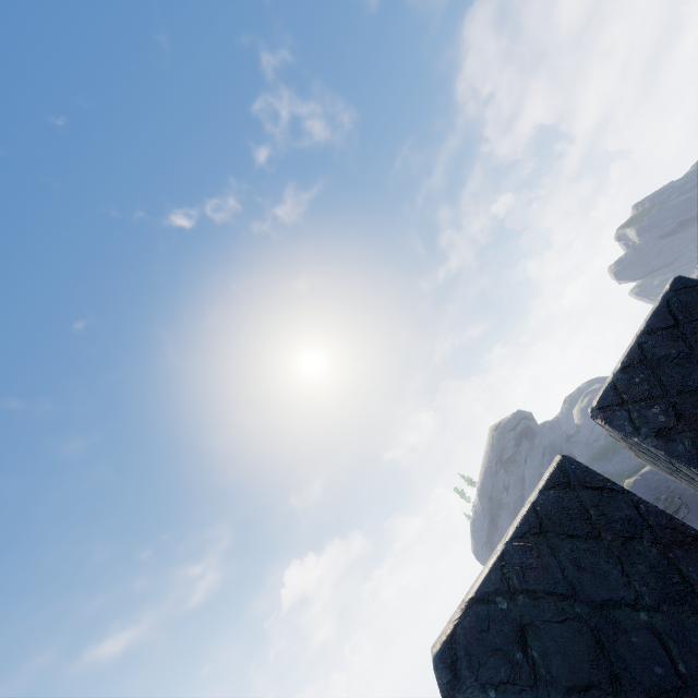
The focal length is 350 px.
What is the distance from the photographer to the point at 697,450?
2479 millimetres

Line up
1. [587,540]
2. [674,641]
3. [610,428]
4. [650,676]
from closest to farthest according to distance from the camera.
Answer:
[650,676] < [674,641] < [587,540] < [610,428]

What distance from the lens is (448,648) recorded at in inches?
51.2

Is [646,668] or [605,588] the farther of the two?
[605,588]

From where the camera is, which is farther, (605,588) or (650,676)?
(605,588)

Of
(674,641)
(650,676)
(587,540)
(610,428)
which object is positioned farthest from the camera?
(610,428)

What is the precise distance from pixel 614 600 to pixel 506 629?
49 cm

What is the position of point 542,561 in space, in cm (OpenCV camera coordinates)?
(86, 94, 155)

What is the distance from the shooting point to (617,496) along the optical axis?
1812 mm

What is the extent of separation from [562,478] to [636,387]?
145 centimetres

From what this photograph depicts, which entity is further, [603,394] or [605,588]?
[603,394]

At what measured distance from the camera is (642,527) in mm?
1686

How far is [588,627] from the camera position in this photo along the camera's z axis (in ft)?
4.46

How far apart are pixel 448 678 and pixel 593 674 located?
52cm

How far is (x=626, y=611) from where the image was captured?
1.41 metres

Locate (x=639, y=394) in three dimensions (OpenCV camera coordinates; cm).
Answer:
(227, 35, 273)

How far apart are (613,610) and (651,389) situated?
1957 mm

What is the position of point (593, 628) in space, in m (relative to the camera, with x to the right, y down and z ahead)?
(0.95, 1.09, 1.36)

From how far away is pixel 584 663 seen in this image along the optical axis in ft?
4.18

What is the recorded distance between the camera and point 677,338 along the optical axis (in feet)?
8.89

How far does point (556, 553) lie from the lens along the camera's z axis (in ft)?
5.18

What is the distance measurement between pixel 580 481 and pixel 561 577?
573 millimetres

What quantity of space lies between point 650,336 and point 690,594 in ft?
6.59
